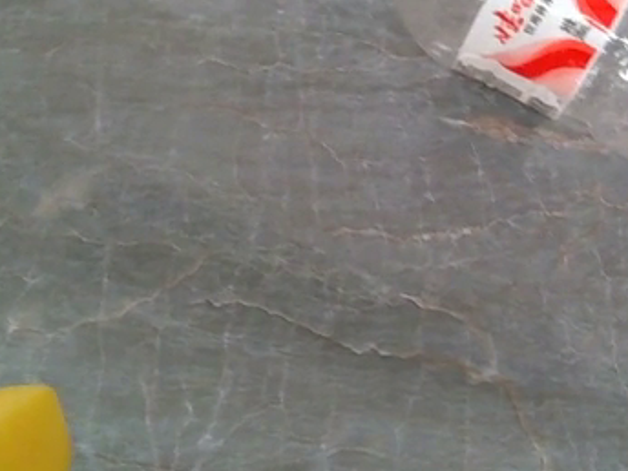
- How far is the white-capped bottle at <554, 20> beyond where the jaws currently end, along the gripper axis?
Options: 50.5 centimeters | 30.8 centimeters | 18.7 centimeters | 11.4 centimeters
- 18.7 centimeters
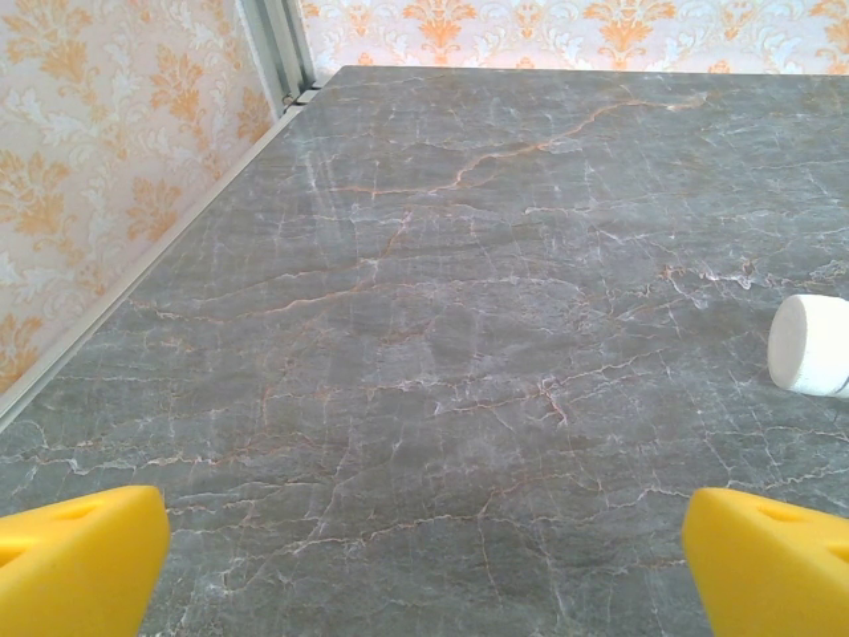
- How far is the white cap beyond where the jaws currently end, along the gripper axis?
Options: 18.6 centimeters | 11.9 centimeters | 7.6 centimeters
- 7.6 centimeters
